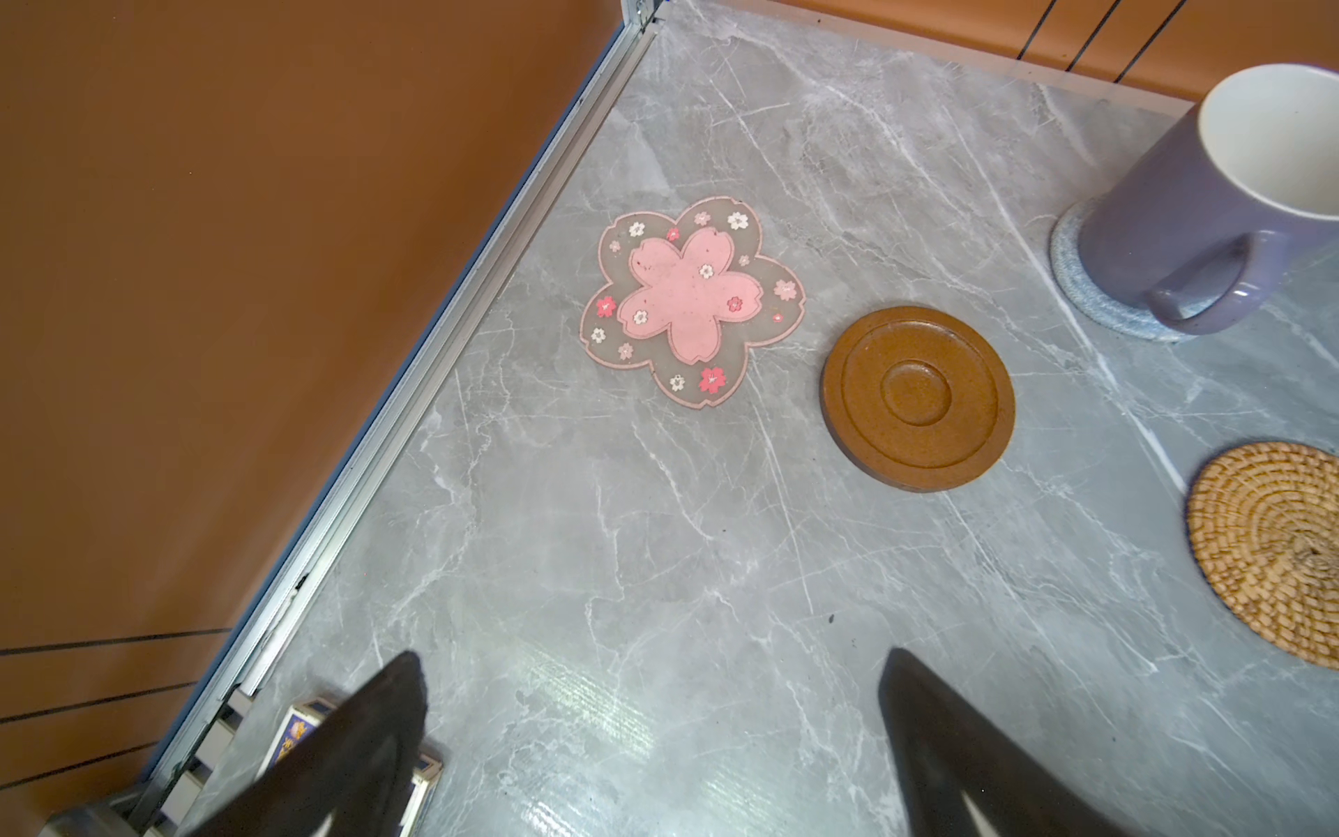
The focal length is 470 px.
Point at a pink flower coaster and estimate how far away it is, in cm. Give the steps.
Pixel: (694, 300)
Edges: (615, 367), (757, 219)
Span in pixels = sqrt((757 - 615)^2 + (367 - 219)^2) = 205 px
Actual span: about 14.6 cm
Depth = focal length * actual span / span in pixels = 470 * 14.6 / 205 = 33.5 cm
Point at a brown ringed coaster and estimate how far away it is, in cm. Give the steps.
Pixel: (918, 390)
Edges: (854, 462), (980, 336)
Span in pixels = sqrt((980 - 854)^2 + (462 - 336)^2) = 178 px
Actual span: about 11.1 cm
Depth = focal length * actual span / span in pixels = 470 * 11.1 / 178 = 29.3 cm
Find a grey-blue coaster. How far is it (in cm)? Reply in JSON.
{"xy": [1132, 321], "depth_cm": 28.9}
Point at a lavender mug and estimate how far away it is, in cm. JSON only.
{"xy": [1192, 239], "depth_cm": 23.9}
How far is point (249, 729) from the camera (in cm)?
27.4
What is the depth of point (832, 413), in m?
0.28
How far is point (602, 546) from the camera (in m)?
0.28
